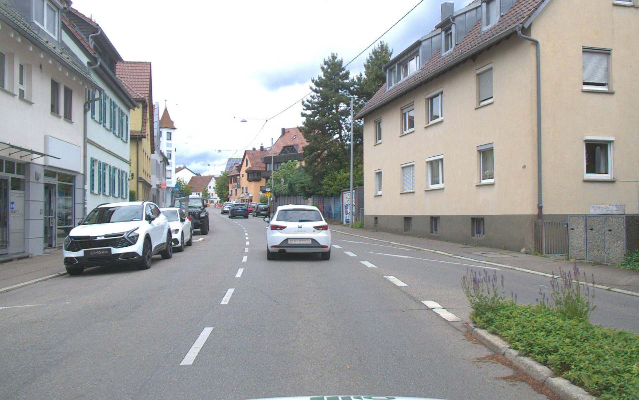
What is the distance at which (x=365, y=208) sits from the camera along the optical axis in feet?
110

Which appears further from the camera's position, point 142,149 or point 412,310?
point 142,149

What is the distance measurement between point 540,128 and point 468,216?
5114mm

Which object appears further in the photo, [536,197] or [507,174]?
[507,174]

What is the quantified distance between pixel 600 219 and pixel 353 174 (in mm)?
25693

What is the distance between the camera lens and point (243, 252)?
1706 centimetres

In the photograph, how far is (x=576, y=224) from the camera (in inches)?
604

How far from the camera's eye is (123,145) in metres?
29.2

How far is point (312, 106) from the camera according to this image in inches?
1606

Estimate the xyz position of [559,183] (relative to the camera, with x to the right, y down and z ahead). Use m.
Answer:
(7.67, -0.41, 17.53)

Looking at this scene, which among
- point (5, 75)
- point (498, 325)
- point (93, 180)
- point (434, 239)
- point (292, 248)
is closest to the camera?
point (498, 325)

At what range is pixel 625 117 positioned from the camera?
59.8ft

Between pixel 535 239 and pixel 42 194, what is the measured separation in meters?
15.9

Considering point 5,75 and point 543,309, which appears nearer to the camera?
point 543,309

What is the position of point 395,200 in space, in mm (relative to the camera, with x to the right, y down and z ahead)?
(3790, 212, 28916)

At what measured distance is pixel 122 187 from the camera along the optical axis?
28.6 meters

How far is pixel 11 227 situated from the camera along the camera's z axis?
1513 cm

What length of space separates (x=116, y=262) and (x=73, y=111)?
9899mm

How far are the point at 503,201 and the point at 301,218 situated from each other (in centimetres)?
871

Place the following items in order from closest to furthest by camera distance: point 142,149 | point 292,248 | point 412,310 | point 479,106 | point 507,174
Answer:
point 412,310 → point 292,248 → point 507,174 → point 479,106 → point 142,149

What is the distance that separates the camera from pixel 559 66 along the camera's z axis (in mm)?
17706

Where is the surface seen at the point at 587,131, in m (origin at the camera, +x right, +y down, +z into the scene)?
(8.75, -2.07, 17.87)

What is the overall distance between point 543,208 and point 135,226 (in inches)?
489
